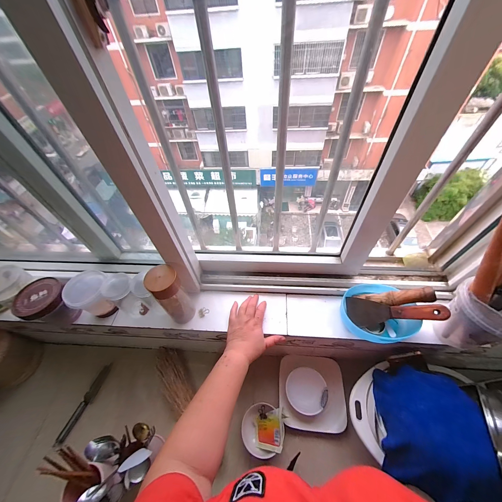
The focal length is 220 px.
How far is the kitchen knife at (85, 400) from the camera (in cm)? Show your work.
Edge pixels: (110, 363), (56, 448)
True size across the line of sight ≈ 29.3 cm
Apparent size = √((110 - 56)² + (448 - 363)²) = 101 px
Distance from the camera = focal length × true size / apparent size = 220 × 29.3 / 101 = 63.8 cm
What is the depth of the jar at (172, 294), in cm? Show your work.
Edge pixels: (150, 268), (193, 317)
True size across the line of sight ≈ 14.9 cm
Apparent size = √((193 - 150)² + (317 - 268)²) = 65 px
Distance from the camera = focal length × true size / apparent size = 220 × 14.9 / 65 = 50.4 cm
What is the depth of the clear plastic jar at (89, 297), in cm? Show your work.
Edge pixels: (65, 304), (114, 304)
True size across the line of sight ≈ 12.3 cm
Apparent size = 114 - 65 = 49 px
Distance from the camera = focal length × true size / apparent size = 220 × 12.3 / 49 = 55.2 cm
